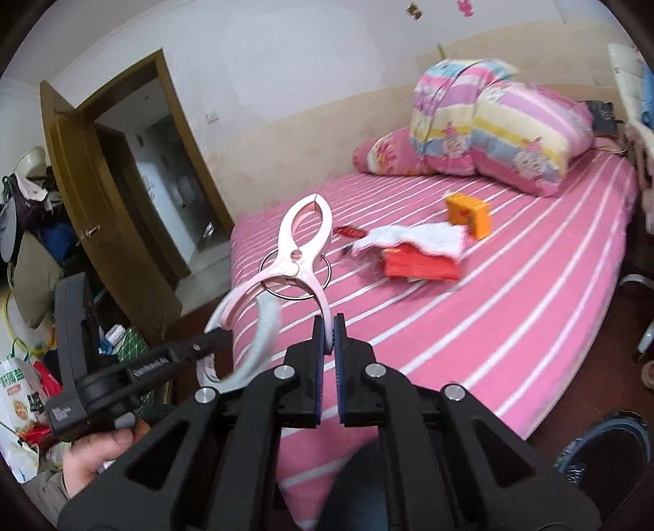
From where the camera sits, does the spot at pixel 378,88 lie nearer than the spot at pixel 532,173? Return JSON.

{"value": false}

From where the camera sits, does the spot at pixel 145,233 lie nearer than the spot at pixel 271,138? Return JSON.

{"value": false}

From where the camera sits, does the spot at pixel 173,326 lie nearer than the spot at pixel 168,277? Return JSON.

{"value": true}

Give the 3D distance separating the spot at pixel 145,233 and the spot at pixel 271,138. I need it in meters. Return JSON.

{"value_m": 1.96}

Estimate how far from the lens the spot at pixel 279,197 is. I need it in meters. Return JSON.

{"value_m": 1.81}

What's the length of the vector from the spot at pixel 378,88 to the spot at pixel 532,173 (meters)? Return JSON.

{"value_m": 1.78}

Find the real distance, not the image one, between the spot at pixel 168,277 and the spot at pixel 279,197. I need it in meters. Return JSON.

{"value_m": 1.82}

